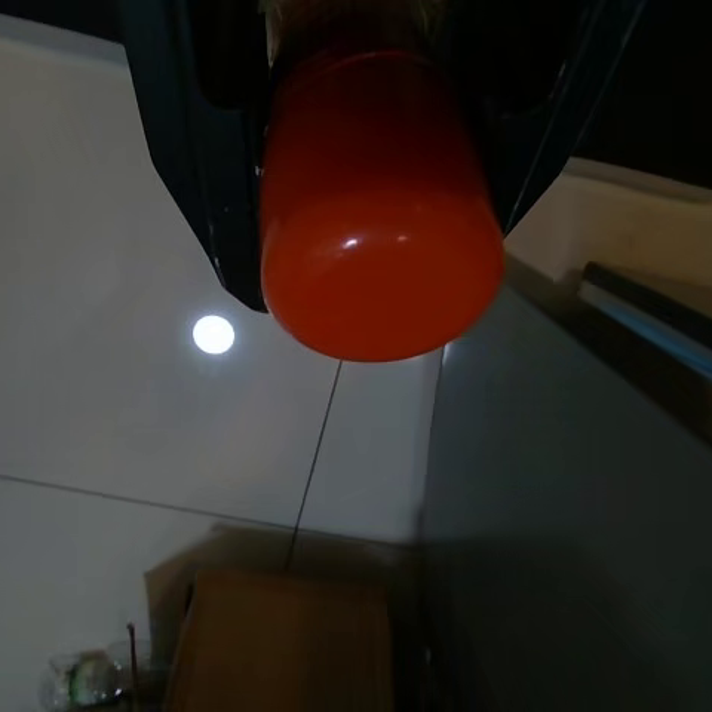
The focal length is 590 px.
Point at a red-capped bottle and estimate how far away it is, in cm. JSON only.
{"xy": [380, 202], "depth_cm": 5.9}
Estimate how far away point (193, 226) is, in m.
0.077
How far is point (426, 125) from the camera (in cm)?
6.4
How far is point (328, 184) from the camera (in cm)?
6.1
